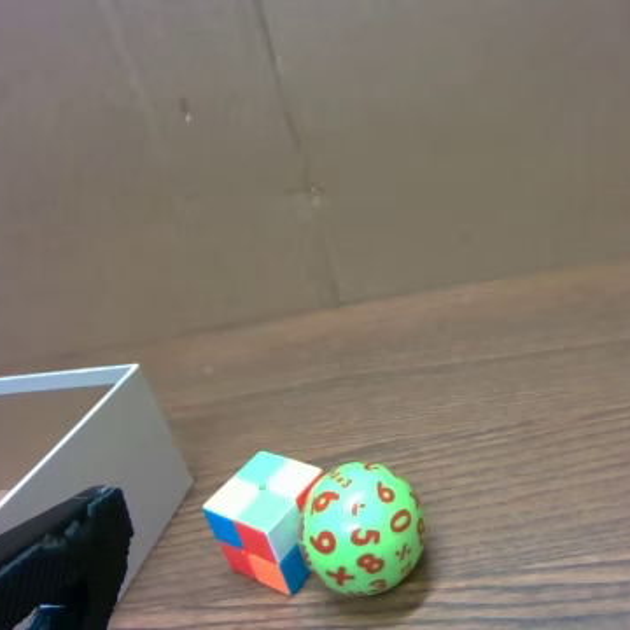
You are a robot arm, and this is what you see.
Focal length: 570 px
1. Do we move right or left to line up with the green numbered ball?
Left, that's it.
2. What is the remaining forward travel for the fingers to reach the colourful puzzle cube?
Approx. 16.1 cm.
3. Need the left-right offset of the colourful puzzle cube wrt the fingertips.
I'd say 7.5 cm to the left.
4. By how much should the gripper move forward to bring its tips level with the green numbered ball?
About 13.7 cm along the axis.
